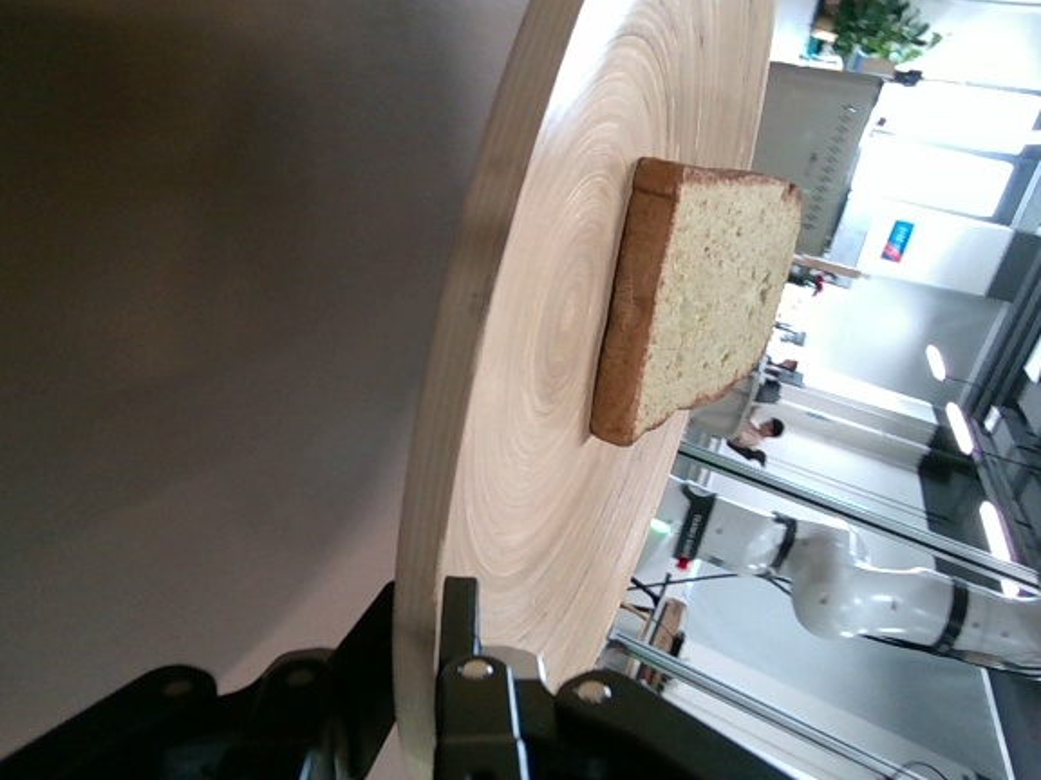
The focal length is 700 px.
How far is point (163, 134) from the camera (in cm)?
18.5
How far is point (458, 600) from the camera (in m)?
0.144
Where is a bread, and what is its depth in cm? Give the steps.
Position in the image: (700, 318)
Endpoints: (676, 412), (722, 168)
Span in the image = √((722 - 676)² + (412 - 168)²) = 248 px
Real span ≈ 9.4 cm
Distance = focal length × real span / span in the image = 700 × 9.4 / 248 = 26.5 cm
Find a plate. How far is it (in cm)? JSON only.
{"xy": [608, 239], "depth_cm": 21.8}
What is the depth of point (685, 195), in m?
0.219
